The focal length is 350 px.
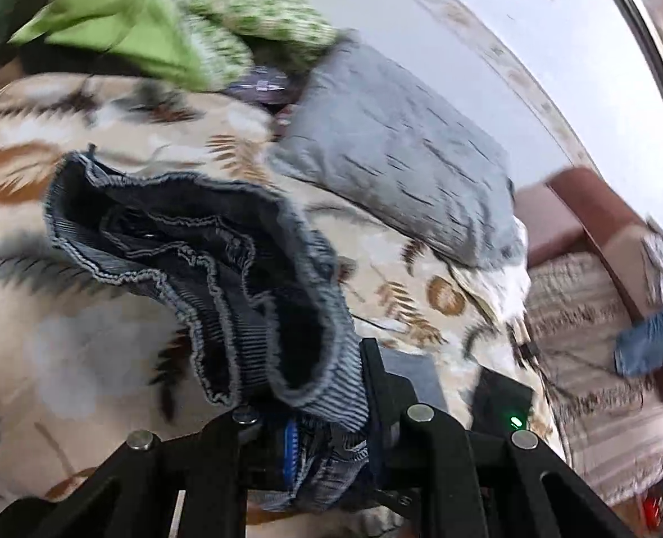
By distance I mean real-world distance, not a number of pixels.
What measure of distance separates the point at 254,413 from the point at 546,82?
4.434 feet

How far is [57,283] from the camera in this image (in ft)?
0.728

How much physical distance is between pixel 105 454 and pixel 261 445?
0.640ft

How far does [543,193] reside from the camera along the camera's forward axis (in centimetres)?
115.5

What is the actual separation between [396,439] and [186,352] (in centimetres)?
24.5

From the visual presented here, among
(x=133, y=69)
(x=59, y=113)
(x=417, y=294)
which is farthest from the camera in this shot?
(x=417, y=294)

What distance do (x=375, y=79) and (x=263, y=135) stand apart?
0.276 metres

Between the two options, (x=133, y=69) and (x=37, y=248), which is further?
(x=133, y=69)

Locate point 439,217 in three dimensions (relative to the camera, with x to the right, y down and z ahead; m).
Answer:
(0.233, -0.110, 0.711)

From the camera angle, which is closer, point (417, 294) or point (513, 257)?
point (417, 294)

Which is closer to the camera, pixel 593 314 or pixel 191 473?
pixel 191 473

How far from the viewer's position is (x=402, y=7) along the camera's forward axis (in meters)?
0.784

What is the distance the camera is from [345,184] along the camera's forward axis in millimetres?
656

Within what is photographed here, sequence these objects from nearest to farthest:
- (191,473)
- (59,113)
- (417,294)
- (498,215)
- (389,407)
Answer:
(191,473) < (389,407) < (59,113) < (417,294) < (498,215)

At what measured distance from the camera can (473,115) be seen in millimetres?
1025

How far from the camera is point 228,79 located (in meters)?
0.574

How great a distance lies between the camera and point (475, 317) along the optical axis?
0.720 meters

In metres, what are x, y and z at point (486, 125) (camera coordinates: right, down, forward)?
(0.548, -0.501, 1.050)

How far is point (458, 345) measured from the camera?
0.599 metres

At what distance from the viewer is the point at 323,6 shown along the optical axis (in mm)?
781

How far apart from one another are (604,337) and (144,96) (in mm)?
1189

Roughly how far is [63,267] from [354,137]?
0.547m

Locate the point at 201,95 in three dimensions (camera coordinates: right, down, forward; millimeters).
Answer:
(-249, -331, 565)
